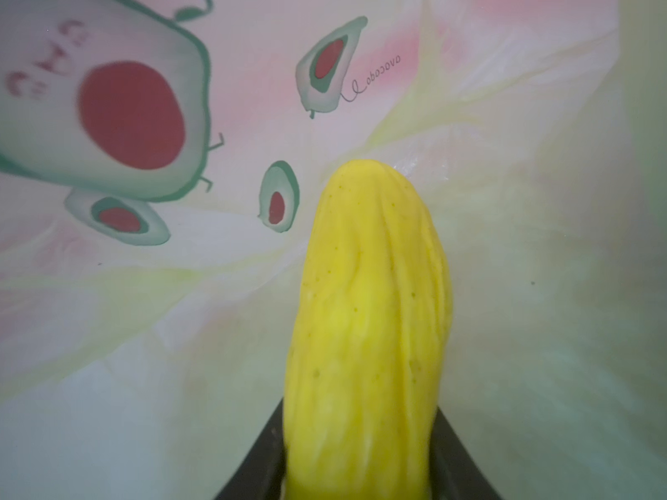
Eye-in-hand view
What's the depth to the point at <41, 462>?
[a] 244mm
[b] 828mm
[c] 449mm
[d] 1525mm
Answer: a
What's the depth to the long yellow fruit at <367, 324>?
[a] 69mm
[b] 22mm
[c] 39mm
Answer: a
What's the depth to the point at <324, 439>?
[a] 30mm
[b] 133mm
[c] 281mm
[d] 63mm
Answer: d
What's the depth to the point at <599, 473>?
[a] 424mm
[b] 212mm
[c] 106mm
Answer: c
